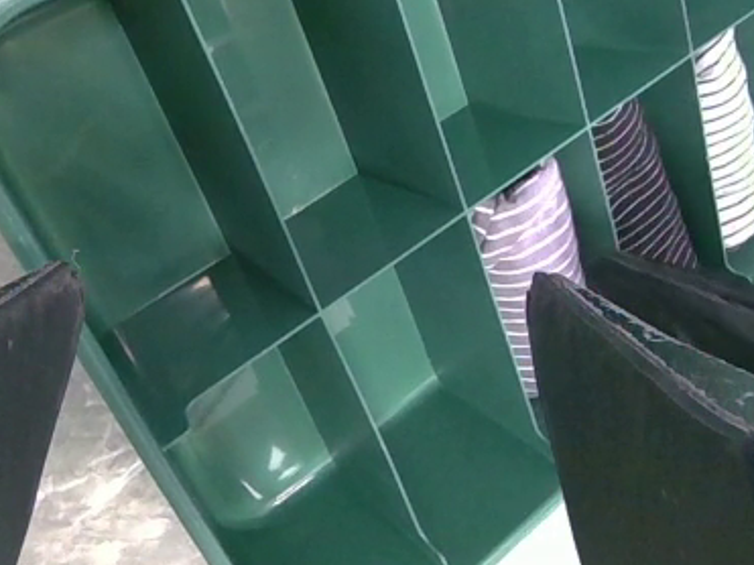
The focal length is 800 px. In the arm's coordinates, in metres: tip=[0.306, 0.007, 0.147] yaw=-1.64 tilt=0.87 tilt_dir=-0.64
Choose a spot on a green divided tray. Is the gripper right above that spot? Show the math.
Green divided tray: pixel (196, 124)
Where the gripper would land: (97, 177)
Error right in the picture ≈ 0.022 m
Error up in the picture ≈ 0.020 m
Picture right, in the arm's axes = (cos(yaw), sin(yaw)) = (cos(-1.64), sin(-1.64)) = (-0.069, -0.998)
Picture up, in the arm's axes = (-sin(yaw), cos(yaw)) = (0.998, -0.069)
Move = error right × picture right + error up × picture up = 0.022 × (-0.069, -0.998) + 0.020 × (0.998, -0.069) = (0.018, -0.023) m
Target = tip + move = (0.306, 0.007) + (0.018, -0.023) = (0.324, -0.016) m
Distance to move = √(0.018² + (-0.023)²) = 0.029 m
Lined up (within 0.02 m)? 0.029 ≥ 0.02, so no
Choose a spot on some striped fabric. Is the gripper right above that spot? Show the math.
Striped fabric: pixel (718, 66)
Where the gripper would land: (97, 177)
Error right in the picture ≈ 0.235 m
Error up in the picture ≈ 0.037 m
Picture right, in the arm's axes = (cos(yaw), sin(yaw)) = (cos(-1.64), sin(-1.64)) = (-0.069, -0.998)
Picture up, in the arm's axes = (-sin(yaw), cos(yaw)) = (0.998, -0.069)
Move = error right × picture right + error up × picture up = 0.235 × (-0.069, -0.998) + 0.037 × (0.998, -0.069) = (0.021, -0.237) m
Target = tip + move = (0.306, 0.007) + (0.021, -0.237) = (0.327, -0.230) m
Distance to move = √(0.021² + (-0.237)²) = 0.238 m
Lined up (within 0.02 m)? 0.238 ≥ 0.02, so no
